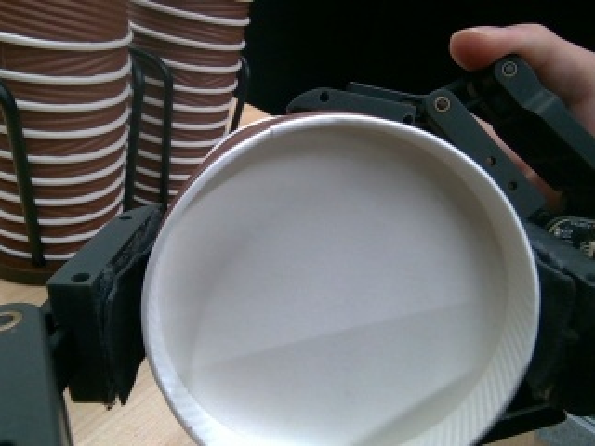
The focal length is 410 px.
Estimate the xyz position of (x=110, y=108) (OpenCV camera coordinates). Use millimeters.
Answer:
(-103, -63, 215)

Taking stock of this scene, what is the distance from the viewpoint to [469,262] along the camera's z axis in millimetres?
81

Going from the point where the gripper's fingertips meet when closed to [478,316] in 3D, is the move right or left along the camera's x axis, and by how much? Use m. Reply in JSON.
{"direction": "right", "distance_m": 0.033}

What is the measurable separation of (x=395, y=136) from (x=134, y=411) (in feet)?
0.619

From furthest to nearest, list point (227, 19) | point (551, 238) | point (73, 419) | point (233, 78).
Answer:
1. point (233, 78)
2. point (227, 19)
3. point (73, 419)
4. point (551, 238)

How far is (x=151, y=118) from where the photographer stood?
277 millimetres

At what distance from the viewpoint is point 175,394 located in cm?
7.4

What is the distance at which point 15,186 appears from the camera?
20.6cm

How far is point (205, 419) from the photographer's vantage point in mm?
76

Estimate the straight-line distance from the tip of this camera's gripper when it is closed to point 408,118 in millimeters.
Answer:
56

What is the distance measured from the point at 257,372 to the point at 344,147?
0.046m

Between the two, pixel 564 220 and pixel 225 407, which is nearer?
pixel 225 407

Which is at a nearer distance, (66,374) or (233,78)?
(66,374)

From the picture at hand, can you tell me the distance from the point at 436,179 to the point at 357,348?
0.036 m

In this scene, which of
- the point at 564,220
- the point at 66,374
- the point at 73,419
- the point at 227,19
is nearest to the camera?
the point at 66,374

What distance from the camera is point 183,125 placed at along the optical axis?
28.4cm

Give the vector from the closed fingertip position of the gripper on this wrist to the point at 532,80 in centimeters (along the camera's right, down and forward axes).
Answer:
(6.7, -4.9, 0.9)

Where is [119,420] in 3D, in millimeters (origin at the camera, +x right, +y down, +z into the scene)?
(-85, 95, 187)

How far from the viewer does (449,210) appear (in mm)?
79

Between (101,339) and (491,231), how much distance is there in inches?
2.92

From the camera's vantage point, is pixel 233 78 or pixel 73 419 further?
pixel 233 78

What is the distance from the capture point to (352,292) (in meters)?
0.080

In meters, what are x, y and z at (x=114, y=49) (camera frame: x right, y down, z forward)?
(-0.094, -0.089, 0.201)

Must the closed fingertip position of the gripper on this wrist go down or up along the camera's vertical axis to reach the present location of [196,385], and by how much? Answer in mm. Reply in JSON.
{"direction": "down", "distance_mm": 24}

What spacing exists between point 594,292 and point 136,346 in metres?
0.084

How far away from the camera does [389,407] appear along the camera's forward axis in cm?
8.0

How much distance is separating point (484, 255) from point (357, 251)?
24 mm
